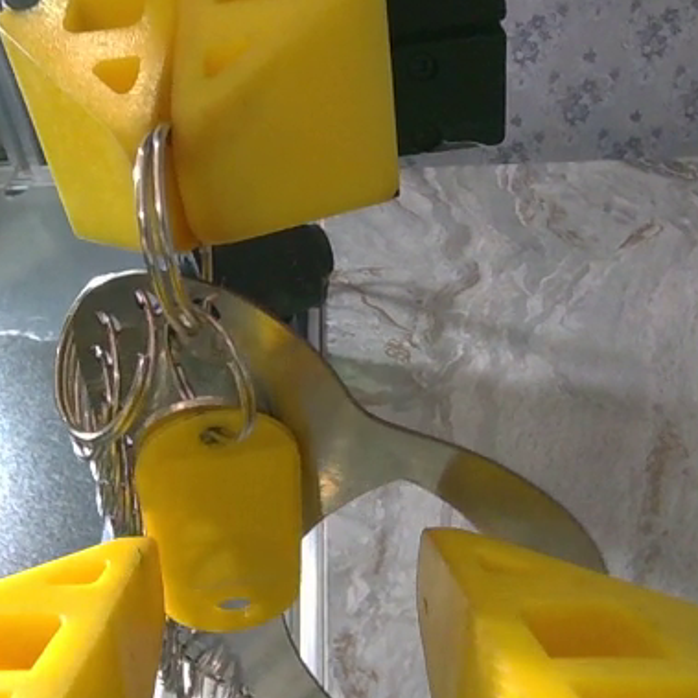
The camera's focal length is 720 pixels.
(1) In the left-right direction, how far is the yellow-capped key from the fingers? Roughly is fine.
Solution: left 1 centimeter
(2) how much further forward from the gripper tips to the yellow-capped key
Roughly is fine.
Solution: 1 centimeter
